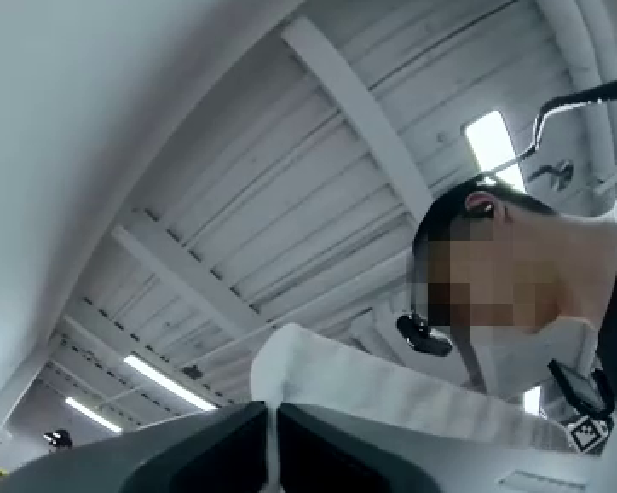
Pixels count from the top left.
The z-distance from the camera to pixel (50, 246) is 3.5 ft.
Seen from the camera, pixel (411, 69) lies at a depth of 4.5 ft.
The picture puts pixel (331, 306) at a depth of 7.4 ft.
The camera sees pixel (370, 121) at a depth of 4.2 ft.
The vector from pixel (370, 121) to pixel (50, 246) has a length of 6.3 ft.
